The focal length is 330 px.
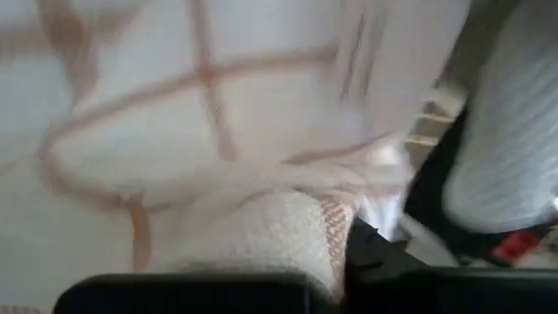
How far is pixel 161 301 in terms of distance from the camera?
36 millimetres

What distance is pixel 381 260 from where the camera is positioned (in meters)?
0.06

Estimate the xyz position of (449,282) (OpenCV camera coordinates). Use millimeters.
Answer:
(18, 14, 35)

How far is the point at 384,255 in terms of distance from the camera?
0.07 meters

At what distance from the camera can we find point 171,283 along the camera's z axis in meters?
0.04

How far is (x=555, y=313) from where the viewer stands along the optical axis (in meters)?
0.04

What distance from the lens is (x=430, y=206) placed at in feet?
6.47

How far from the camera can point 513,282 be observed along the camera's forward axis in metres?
0.04

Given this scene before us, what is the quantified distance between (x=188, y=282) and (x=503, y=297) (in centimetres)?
3.4

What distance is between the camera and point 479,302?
0.04 metres

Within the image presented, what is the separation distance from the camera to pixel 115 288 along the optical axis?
0.04m

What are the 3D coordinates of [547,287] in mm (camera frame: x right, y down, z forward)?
(29, 14, 35)

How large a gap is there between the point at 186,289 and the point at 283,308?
0.01 metres

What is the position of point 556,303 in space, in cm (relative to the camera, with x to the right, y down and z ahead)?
(3.0, 1.6, 3.6)
